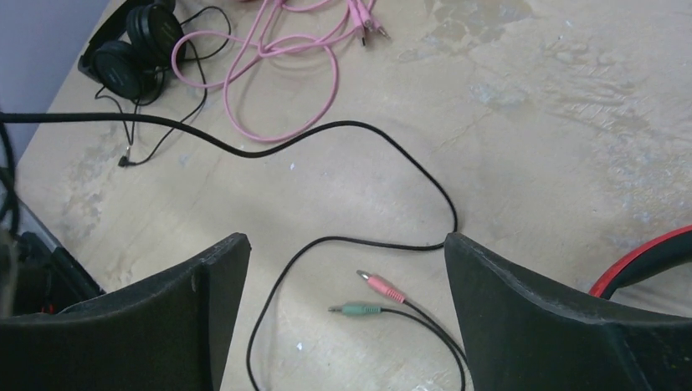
| larger camera distance the point at (554, 283) or the point at (359, 319) | point at (359, 319) |
| shallower of the point at (433, 378) and the point at (333, 147) | point at (433, 378) |
| the point at (101, 128) depth (from camera) (cm) | 50.8 |
| the point at (281, 158) depth estimate (cm) | 36.6 |
